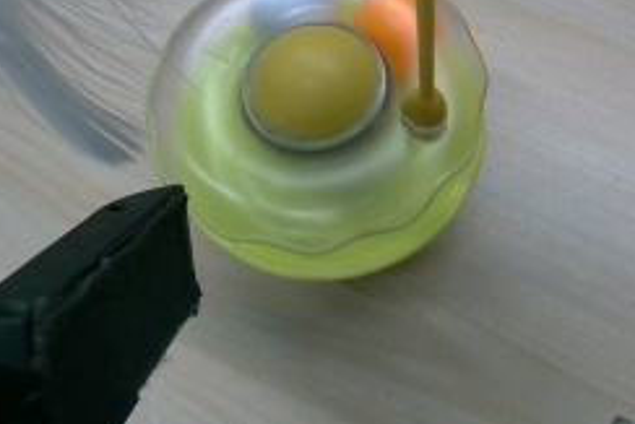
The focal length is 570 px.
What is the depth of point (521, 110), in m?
0.20
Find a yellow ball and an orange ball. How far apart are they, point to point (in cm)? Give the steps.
Yellow ball: at (316, 84), depth ≈ 13.1 cm
Orange ball: at (389, 16), depth ≈ 14.6 cm
Offset in the image plane ≈ 2.6 cm
Depth offset = 14.6 - 13.1 = 1.5 cm
Total distance = sqrt(offset in the image plane^2 + depth offset^2) = sqrt(2.6^2 + 1.5^2) = 3.0 cm
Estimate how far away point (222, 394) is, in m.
0.16
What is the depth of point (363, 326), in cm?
17.1
